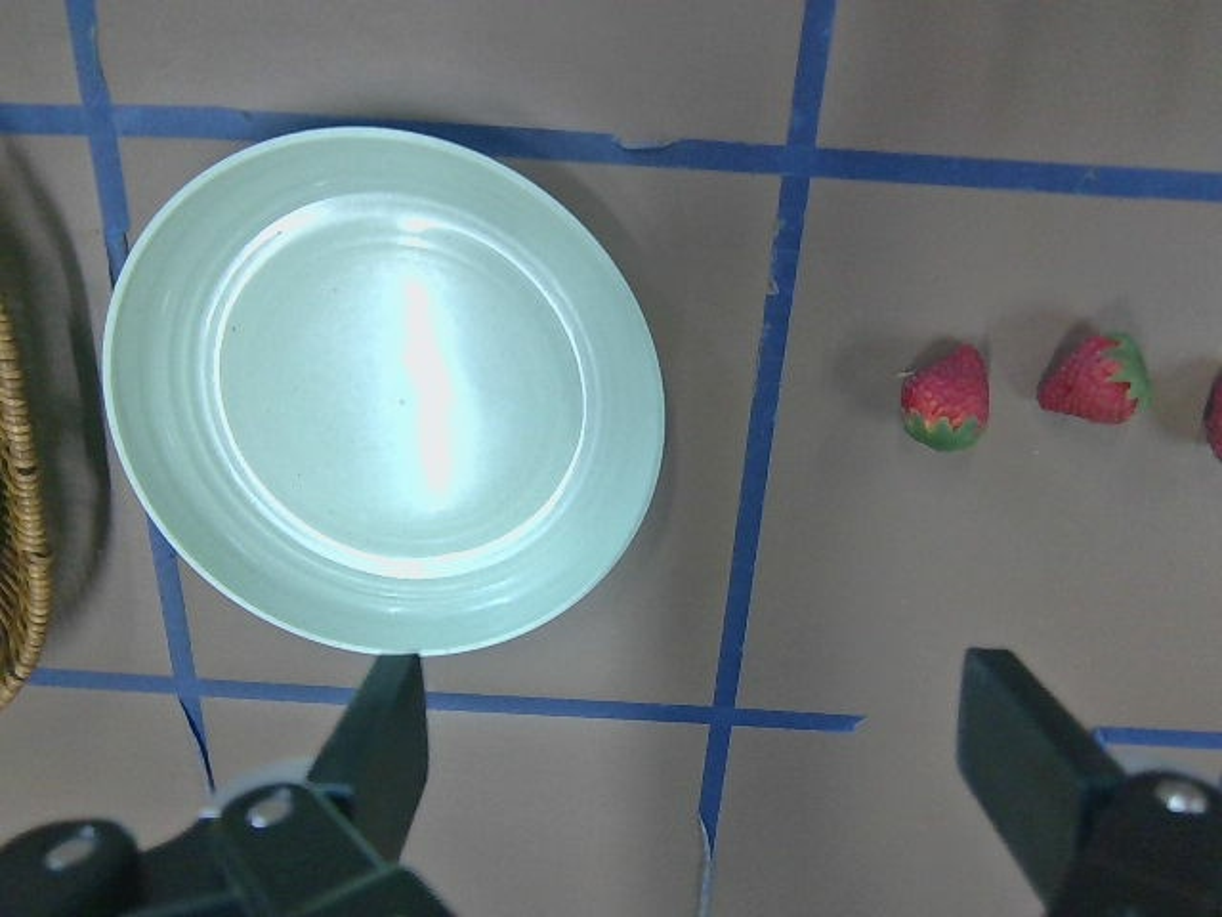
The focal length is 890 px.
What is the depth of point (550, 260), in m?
0.30
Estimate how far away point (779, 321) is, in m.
0.33
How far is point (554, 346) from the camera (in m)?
0.32
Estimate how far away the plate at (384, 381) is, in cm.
31.0
